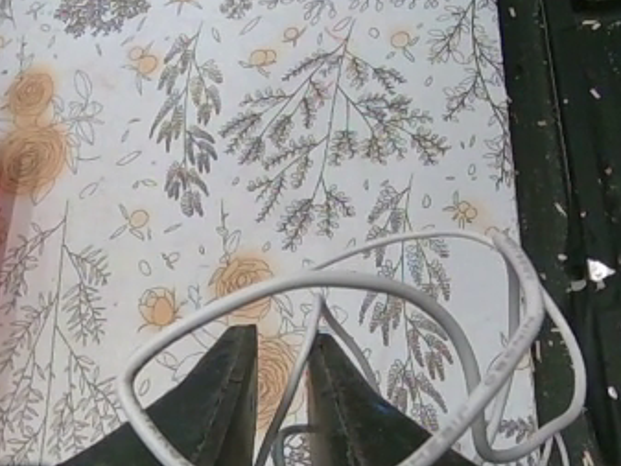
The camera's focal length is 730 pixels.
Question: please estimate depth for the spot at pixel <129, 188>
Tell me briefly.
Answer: The spot at pixel <129, 188> lies at roughly 34.3 centimetres from the camera.

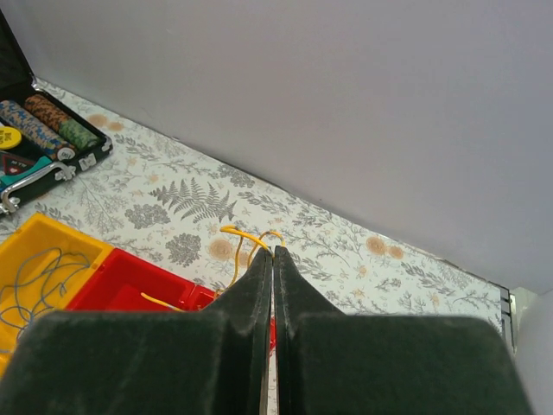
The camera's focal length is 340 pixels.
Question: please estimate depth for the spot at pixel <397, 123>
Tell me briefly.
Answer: The spot at pixel <397, 123> lies at roughly 49.8 centimetres from the camera.

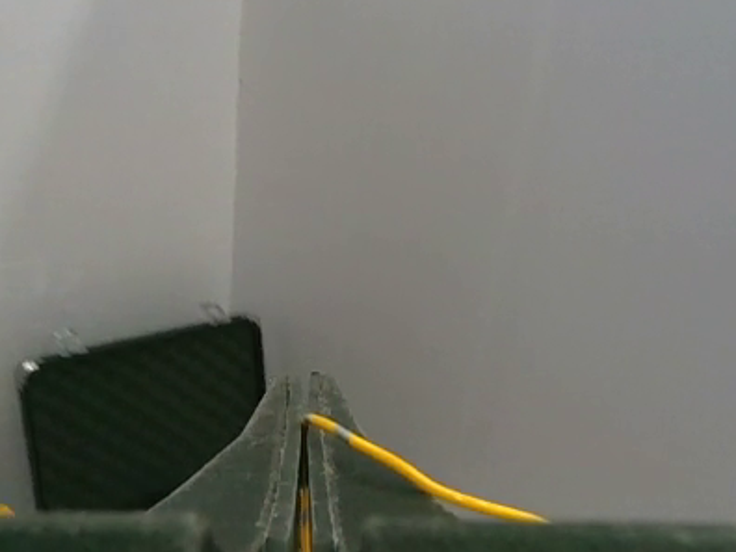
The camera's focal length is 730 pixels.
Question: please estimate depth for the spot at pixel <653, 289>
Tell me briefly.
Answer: The spot at pixel <653, 289> lies at roughly 65.3 centimetres from the camera.

